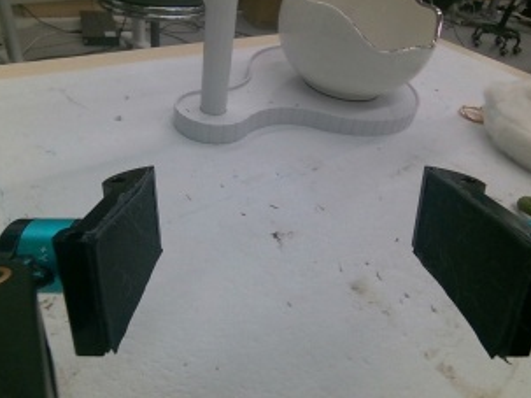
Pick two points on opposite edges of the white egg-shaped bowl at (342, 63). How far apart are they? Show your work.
True size ≈ 13.0 cm
Edge pixels: (281, 38), (437, 38)
Size in pixels = 437 - 281 = 156 px
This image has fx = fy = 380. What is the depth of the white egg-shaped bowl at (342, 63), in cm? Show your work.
Depth = focal length × true size / size in pixels = 380 × 13.0 / 156 = 31.7 cm
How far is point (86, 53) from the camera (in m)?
1.79
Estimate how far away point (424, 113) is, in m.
0.39
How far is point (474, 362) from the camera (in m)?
0.17
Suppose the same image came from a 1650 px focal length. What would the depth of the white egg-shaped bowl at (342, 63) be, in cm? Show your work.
Depth = focal length × true size / size in pixels = 1650 × 13.0 / 156 = 137.5 cm
